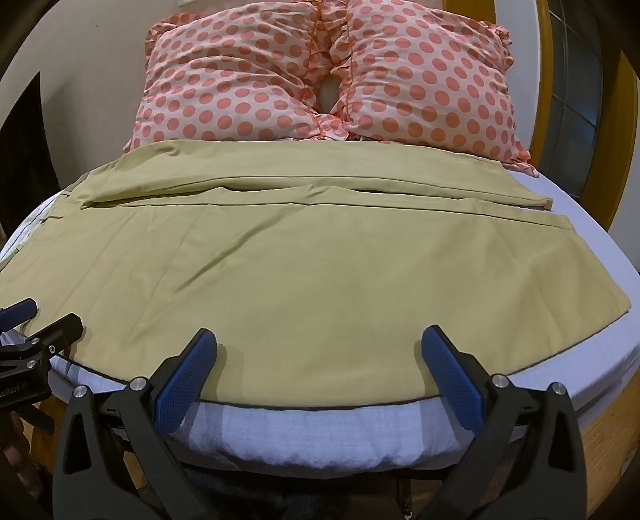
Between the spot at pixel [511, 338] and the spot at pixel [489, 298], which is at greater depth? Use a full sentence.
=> Of the spot at pixel [511, 338] and the spot at pixel [489, 298], the one sitting further away is the spot at pixel [489, 298].
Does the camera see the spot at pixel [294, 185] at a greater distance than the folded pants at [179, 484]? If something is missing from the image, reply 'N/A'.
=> N/A
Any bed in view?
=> yes
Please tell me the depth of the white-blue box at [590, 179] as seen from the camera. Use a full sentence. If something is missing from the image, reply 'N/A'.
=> N/A
